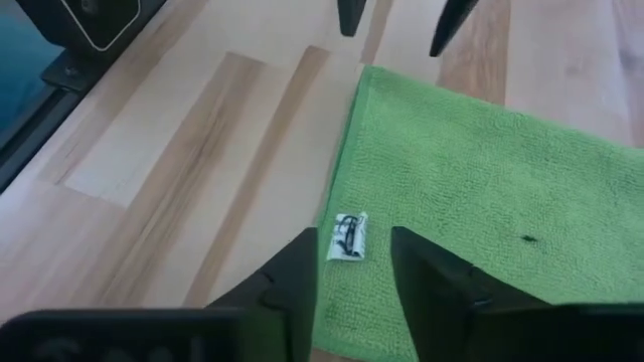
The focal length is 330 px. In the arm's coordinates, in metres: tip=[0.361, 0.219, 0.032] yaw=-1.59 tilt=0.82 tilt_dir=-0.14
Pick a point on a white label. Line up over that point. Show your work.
White label: pixel (348, 238)
Spot straight below the gripper: (330, 267)
Error right in the picture ~ 0.009 m
Error up in the picture ~ 0.014 m
Picture right, in the arm's axes = (cos(yaw), sin(yaw)) = (cos(-1.59), sin(-1.59)) = (-0.019, -1.000)
Picture up, in the arm's axes = (-sin(yaw), cos(yaw)) = (1.000, -0.019)
Move = error right * picture right + error up * picture up = 0.009 * (-0.019, -1.000) + 0.014 * (1.000, -0.019) = (0.014, -0.009) m
New position = tip + move = (0.361, 0.219) + (0.014, -0.009) = (0.375, 0.210) m
Distance to move = sqrt(0.014**2 + (-0.009)**2) = 0.017 m
Lined up before moving (within 0.02 m)? 0.017 < 0.02, so yes
